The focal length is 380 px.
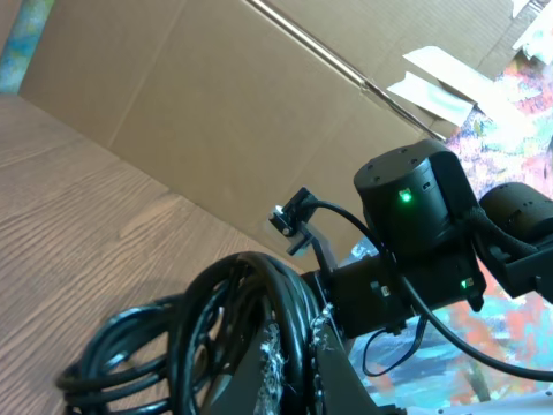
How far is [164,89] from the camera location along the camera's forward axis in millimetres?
811

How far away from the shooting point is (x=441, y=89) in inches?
30.33

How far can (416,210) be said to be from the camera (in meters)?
0.244

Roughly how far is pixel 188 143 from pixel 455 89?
59.1 centimetres

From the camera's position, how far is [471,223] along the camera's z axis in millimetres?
251

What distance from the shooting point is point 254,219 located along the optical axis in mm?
904

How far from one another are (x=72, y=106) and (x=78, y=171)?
0.644ft

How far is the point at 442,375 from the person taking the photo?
104.3 centimetres

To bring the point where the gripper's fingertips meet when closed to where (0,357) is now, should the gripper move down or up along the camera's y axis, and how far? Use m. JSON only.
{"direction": "down", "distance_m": 0.118}

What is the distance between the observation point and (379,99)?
0.787m

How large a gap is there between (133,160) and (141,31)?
272mm

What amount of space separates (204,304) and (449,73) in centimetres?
79.4

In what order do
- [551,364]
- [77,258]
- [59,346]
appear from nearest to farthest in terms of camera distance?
[59,346], [77,258], [551,364]

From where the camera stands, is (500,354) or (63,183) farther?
(500,354)

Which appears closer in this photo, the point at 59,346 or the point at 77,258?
the point at 59,346

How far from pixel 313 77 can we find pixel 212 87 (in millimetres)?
215

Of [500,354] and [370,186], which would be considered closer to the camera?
[370,186]

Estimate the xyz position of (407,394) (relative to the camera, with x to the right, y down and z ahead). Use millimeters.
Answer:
(389, 557, 1081)

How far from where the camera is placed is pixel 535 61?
29.13 inches

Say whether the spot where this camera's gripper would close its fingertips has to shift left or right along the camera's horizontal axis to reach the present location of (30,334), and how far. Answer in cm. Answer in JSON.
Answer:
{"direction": "left", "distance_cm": 27.7}

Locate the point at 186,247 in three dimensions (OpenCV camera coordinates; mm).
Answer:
(-171, 76, 729)

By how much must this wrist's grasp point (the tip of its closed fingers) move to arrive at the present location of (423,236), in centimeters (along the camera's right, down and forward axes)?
(9.5, -1.4, 15.5)

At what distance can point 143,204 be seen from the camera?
76.4 centimetres

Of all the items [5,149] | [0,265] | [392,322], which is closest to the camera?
[392,322]

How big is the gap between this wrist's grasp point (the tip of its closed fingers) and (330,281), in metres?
0.205

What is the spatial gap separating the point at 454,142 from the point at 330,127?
28.6 centimetres

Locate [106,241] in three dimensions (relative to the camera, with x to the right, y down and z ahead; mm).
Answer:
(-270, 54, 618)
